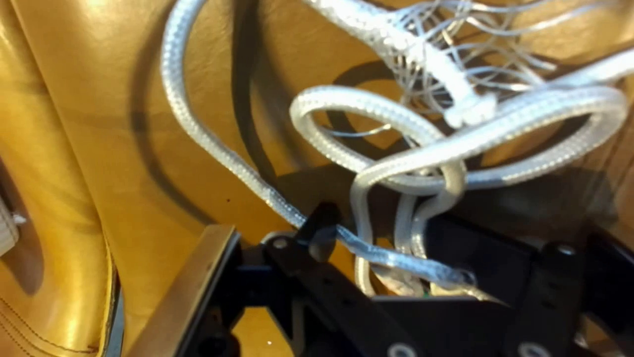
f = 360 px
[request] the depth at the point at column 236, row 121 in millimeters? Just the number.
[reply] 142
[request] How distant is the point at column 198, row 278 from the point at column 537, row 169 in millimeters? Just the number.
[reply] 108
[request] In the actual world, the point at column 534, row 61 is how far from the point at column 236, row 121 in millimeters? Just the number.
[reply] 102
